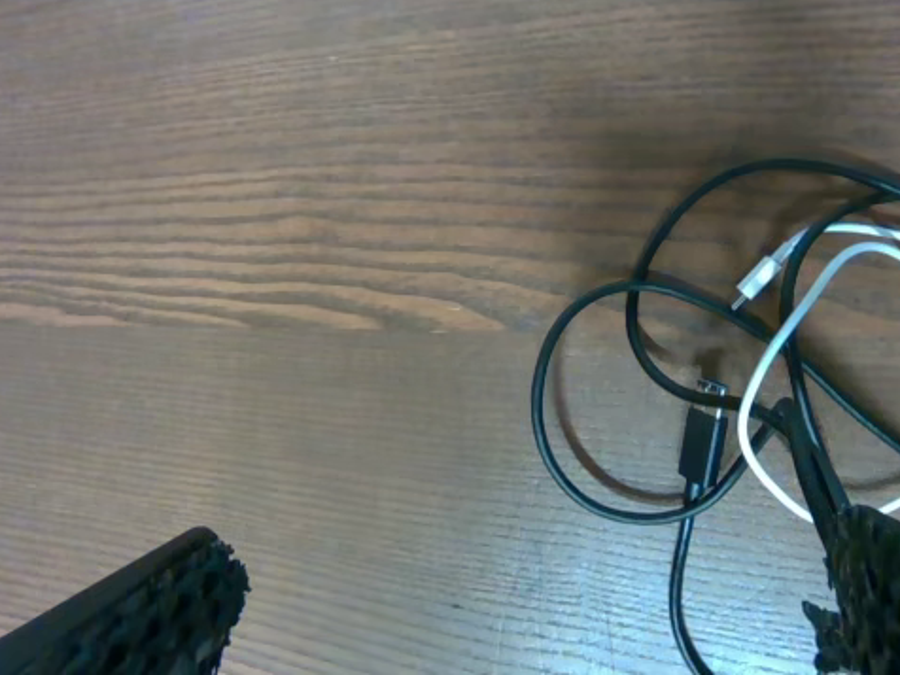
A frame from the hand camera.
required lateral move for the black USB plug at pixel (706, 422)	right
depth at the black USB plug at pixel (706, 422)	9.4 in
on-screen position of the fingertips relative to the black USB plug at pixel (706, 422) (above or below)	below
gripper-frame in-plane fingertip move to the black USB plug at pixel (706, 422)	right 2.8 in; down 2.5 in
